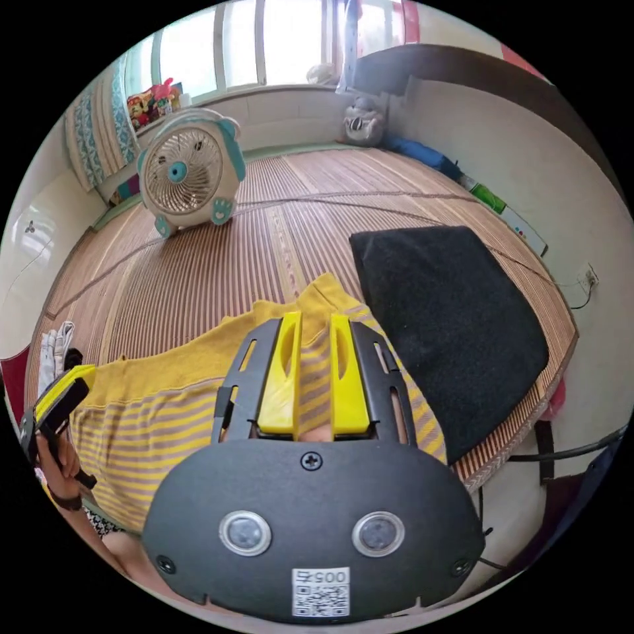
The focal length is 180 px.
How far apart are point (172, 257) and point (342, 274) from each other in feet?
1.69

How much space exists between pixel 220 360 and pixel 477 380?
423mm

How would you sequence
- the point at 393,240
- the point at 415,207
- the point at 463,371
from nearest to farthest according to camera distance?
the point at 463,371, the point at 393,240, the point at 415,207

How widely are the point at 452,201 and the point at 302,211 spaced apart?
2.376ft

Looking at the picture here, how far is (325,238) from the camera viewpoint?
0.45 meters

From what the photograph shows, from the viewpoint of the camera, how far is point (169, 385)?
253 millimetres

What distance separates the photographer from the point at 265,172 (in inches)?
31.04

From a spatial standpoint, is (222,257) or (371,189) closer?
(222,257)

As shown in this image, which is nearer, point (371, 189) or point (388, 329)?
point (388, 329)

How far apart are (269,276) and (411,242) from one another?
1.039 feet

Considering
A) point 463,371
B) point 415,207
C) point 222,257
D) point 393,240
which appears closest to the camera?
point 463,371

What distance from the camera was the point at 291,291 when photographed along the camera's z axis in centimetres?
37.0

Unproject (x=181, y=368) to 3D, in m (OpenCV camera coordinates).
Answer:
(-0.247, 0.083, 0.270)

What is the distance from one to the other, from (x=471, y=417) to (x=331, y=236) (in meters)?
0.48

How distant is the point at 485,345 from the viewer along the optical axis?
256 millimetres

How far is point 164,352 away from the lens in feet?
0.92

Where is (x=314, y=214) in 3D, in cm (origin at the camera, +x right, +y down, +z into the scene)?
(-1.7, -32.3, 50.9)

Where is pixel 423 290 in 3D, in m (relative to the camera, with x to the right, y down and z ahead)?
(0.191, -0.058, 0.306)

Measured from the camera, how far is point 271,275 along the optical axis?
0.39 m

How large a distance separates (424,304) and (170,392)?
47.1cm

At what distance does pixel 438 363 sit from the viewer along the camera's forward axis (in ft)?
0.81

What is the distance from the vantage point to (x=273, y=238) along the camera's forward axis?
0.46m

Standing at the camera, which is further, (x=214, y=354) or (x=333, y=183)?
(x=333, y=183)
